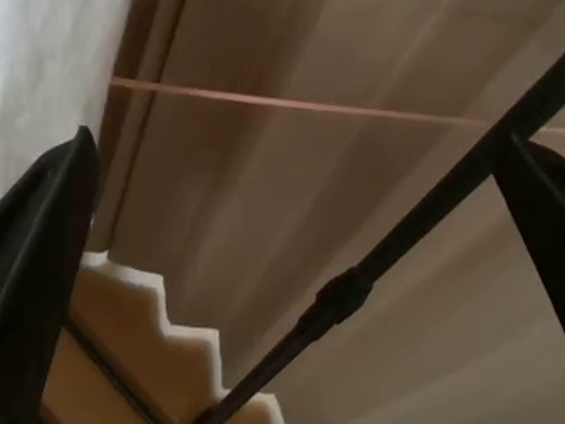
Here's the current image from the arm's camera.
Need depth of pixel (508, 322) from the camera. Report lengths in mm. Leave out the unit. 704
Need depth of pixel (466, 128) from the camera. Report lengths in mm. Leave out the unit. 604
Need depth of pixel (418, 113) from the camera. Report lengths in mm. Leave out the unit. 629
Need depth of pixel (557, 218) from the camera. Report lengths in mm. Leave out the unit. 142
